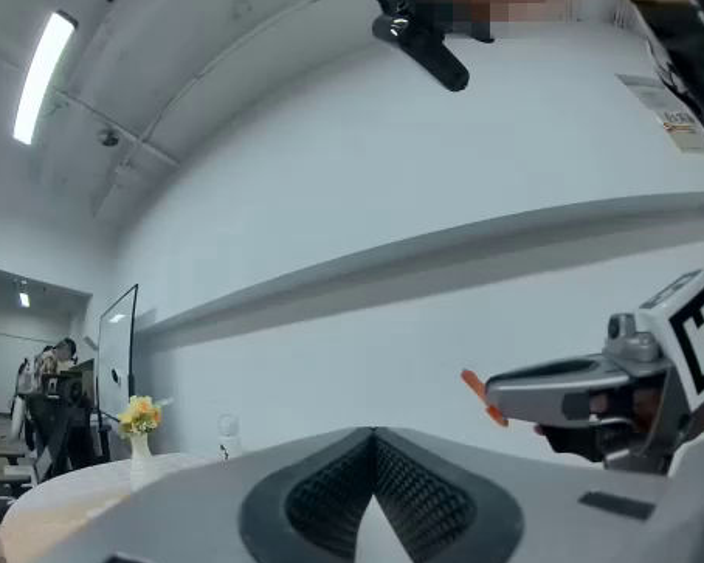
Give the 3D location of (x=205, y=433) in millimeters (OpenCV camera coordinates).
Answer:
(-880, 860, 1084)

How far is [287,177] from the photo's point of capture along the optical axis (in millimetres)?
1057

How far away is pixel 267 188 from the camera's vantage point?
1.10 metres

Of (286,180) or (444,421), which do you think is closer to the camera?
(444,421)

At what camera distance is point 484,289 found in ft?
2.35

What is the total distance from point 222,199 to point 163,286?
27.38 inches

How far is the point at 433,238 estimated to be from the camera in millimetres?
728

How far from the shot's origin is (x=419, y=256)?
2.758ft

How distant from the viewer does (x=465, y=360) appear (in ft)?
2.23

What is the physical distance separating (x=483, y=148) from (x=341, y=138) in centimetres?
59.4

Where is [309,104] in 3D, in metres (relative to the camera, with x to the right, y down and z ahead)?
(-0.254, -1.025, 1.207)

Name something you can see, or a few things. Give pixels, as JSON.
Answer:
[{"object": "shrimp", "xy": [483, 396]}]

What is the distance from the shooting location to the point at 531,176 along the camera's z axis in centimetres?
61.3

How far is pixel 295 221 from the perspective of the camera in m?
0.94

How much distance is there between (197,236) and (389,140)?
117.1cm

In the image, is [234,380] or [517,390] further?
[234,380]

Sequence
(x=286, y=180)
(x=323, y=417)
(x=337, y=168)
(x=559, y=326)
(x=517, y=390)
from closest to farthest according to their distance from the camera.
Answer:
(x=517, y=390), (x=559, y=326), (x=323, y=417), (x=337, y=168), (x=286, y=180)

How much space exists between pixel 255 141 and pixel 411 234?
1.22 meters
